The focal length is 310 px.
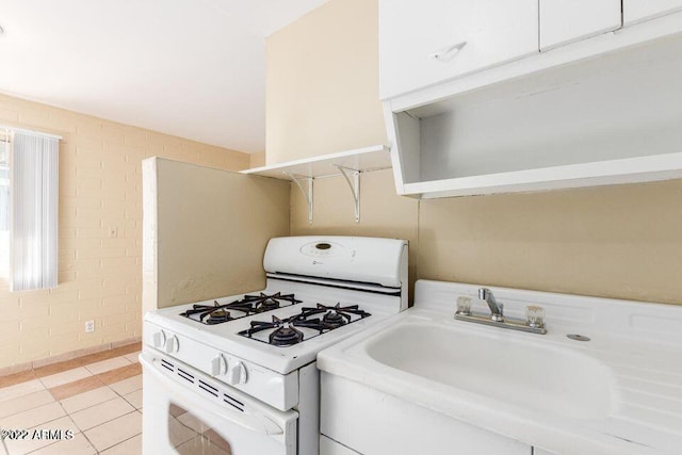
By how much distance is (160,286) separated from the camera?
1.34 meters

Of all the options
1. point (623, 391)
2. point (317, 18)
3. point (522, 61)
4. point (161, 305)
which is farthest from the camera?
point (317, 18)

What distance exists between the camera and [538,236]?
1104 millimetres

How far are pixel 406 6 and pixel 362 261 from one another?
920 mm

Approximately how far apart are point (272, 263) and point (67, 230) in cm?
268

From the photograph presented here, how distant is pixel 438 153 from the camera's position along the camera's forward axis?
1.24 metres

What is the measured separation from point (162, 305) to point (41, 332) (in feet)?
8.62

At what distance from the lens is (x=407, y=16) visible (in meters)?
1.00

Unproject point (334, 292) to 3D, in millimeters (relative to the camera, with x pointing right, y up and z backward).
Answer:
(-33, -306, -1464)

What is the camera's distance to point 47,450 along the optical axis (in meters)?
1.79

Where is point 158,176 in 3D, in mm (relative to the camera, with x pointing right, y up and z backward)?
(-789, 221, -1343)

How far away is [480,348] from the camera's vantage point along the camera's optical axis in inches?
39.9

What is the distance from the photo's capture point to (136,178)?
3512mm

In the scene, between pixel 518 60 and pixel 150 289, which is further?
pixel 150 289

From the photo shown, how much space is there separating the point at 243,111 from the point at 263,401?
298cm

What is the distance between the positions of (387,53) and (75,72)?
8.54 ft

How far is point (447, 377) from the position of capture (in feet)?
3.43

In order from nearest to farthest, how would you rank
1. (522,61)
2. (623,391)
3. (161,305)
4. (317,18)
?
(623,391), (522,61), (161,305), (317,18)

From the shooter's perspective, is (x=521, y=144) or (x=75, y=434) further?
(x=75, y=434)

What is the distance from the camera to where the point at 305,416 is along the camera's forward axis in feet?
2.73

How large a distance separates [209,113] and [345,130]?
7.48 ft

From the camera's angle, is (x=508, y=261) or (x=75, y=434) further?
(x=75, y=434)

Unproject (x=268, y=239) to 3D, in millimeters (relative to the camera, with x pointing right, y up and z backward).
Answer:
(-413, -66, -1761)
